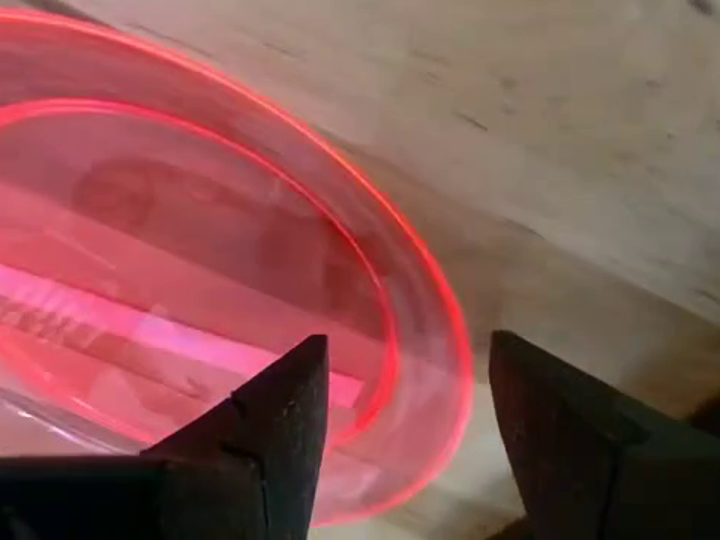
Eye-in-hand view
Query: How far away does the surface at (155, 306) sit from the point where this was shot (m)? Leave out the unit.
Result: 0.123
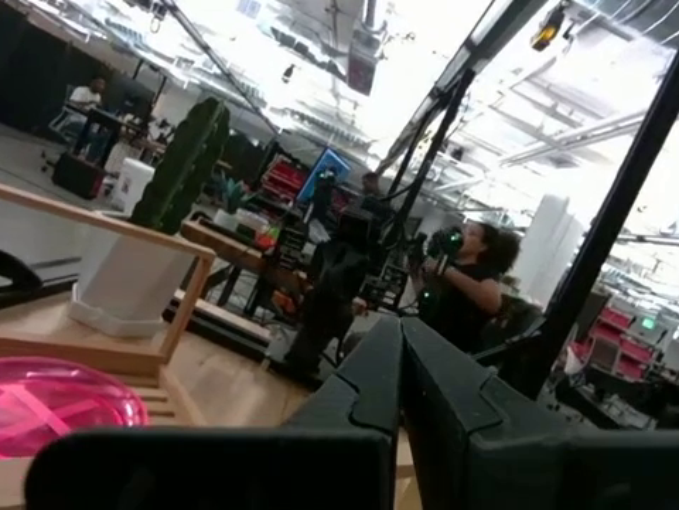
Query: How far away does the surface at (477, 101) sit from the point where this was shot (m)? Leave out the unit.
Result: 5.030
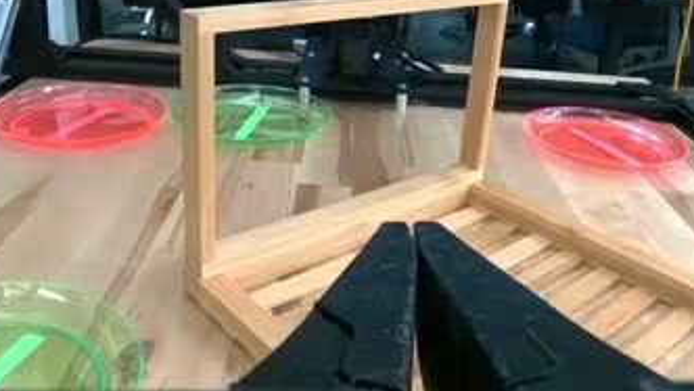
Query: How far away does the surface at (13, 28) sit from the point where this was shot (m)? Leave out the unit.
Result: 0.725
